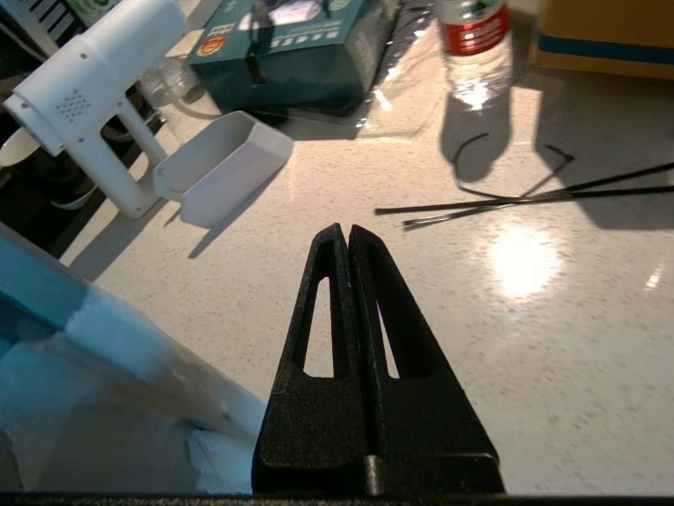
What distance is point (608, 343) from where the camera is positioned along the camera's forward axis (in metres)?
0.34

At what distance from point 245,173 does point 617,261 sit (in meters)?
0.37

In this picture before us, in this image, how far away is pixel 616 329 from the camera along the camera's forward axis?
1.120ft

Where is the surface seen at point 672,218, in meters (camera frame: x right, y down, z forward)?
(0.268, -0.027, 0.374)

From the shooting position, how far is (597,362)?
1.089 feet

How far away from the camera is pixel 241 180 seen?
50.8cm

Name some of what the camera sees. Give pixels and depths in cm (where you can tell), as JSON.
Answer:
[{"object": "white handheld sprayer", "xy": [97, 98], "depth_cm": 48.4}, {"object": "water bottle", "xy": [474, 42]}, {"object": "white countertop", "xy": [559, 336], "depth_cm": 34.8}]

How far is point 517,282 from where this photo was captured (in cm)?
38.0

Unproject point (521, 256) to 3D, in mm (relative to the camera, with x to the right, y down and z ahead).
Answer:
(155, 3, 391)

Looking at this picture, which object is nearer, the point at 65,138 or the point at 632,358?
the point at 632,358

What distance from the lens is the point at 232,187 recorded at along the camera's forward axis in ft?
1.66

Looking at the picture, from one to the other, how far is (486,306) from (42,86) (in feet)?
1.60

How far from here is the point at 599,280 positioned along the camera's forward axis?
36.4 cm

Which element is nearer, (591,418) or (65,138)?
(591,418)

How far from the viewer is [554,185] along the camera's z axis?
42.0cm

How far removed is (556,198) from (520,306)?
0.366 feet

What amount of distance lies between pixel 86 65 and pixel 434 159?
15.15 inches
